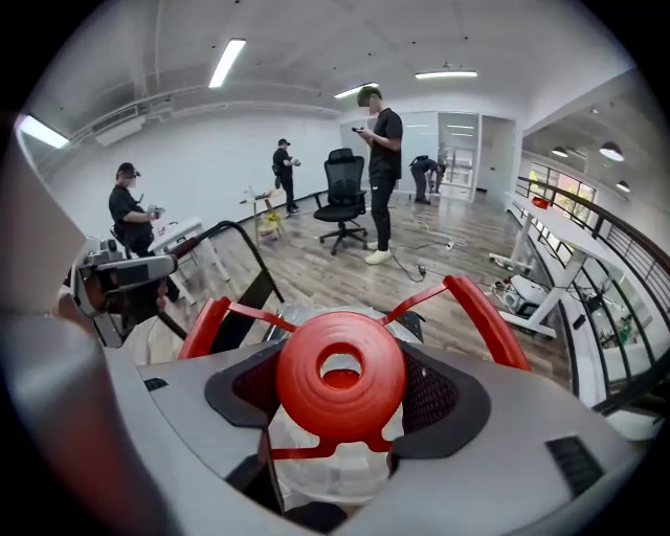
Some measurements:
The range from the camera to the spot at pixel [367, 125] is 377.7 cm.
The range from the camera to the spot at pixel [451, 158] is 319.7 cm.
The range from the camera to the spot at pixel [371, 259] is 157.0 cm.
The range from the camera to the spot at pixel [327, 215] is 165.5 cm.
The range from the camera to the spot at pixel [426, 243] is 180.6 cm.
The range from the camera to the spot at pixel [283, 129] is 326.9 cm.
